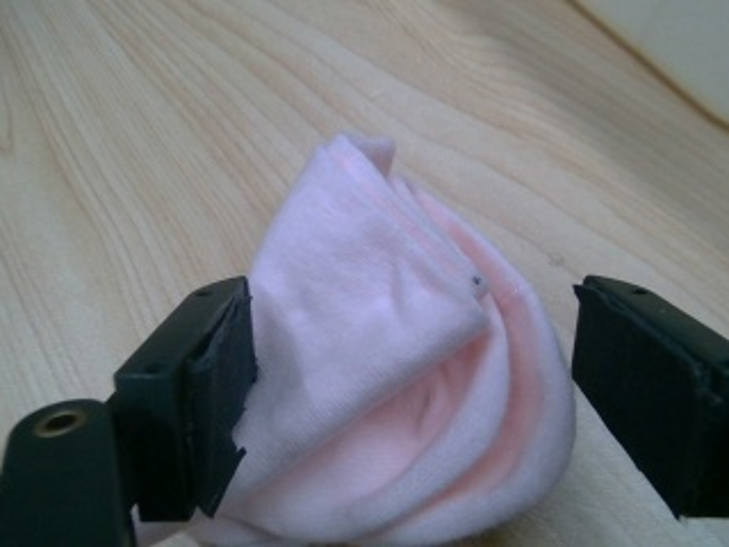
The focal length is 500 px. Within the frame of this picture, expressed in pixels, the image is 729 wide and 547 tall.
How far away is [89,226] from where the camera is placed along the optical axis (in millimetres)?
145

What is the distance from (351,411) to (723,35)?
0.495 feet

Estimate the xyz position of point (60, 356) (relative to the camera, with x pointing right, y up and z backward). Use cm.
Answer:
(-7.8, -2.1, -12.7)

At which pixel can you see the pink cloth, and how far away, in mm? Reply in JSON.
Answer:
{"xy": [402, 386], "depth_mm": 81}

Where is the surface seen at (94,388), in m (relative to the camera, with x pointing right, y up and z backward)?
(-0.067, -0.029, -0.123)

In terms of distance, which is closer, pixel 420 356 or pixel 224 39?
pixel 420 356

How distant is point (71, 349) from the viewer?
0.13 m

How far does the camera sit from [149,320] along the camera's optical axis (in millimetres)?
131

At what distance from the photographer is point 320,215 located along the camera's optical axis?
3.55 inches

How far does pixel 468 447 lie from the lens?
0.08m

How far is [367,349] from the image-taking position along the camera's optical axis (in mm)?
81

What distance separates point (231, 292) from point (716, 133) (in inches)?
6.29

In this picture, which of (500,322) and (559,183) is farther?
(559,183)

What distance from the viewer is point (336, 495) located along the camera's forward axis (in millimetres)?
79

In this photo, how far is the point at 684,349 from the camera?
0.219ft

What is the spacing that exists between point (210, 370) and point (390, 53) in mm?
145

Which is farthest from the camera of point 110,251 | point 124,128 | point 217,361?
point 124,128

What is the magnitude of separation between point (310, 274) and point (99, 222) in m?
0.09
